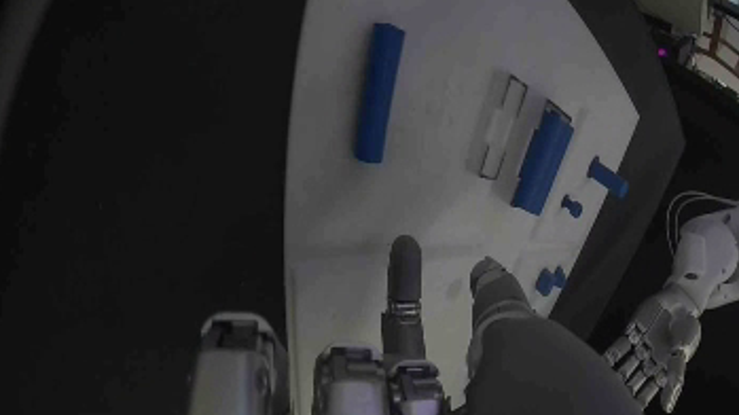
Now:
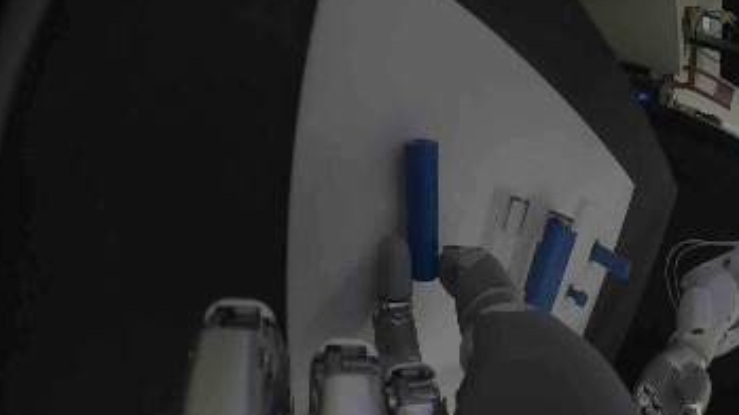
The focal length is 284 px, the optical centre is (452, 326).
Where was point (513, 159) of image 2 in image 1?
[514, 47]
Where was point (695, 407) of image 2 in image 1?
[683, 349]
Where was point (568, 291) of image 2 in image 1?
[564, 200]
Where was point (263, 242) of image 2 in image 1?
[268, 79]
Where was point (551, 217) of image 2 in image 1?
[549, 107]
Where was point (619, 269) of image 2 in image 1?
[617, 188]
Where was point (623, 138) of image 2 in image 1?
[631, 65]
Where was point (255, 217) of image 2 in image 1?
[262, 54]
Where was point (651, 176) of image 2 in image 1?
[658, 119]
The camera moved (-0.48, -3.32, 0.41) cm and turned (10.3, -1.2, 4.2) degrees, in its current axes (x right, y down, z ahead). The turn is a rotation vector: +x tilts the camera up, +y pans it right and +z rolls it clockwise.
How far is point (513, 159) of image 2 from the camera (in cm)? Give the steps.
Match in image 1: (514, 47)
Lens distortion: too large to triangulate
Estimated depth ≈ 16.4 cm
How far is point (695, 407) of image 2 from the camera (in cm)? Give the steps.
Match in image 1: (683, 349)
Lens distortion: too large to triangulate
Estimated depth ≈ 29.0 cm
